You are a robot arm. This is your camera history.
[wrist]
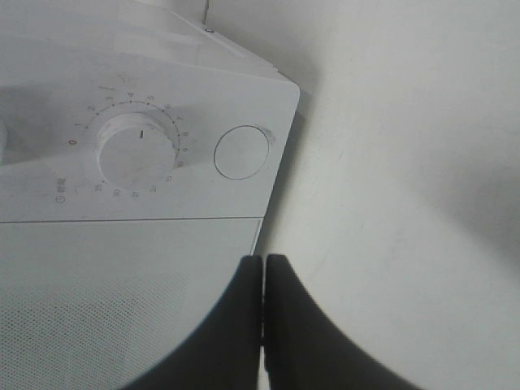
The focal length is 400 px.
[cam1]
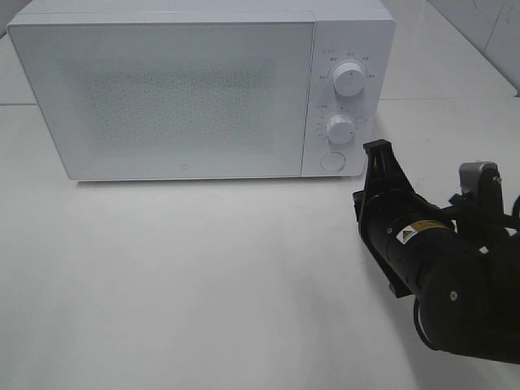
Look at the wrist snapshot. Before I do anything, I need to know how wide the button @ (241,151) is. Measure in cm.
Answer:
3.5 cm
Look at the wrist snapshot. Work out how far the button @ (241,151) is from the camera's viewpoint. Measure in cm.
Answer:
24.1 cm
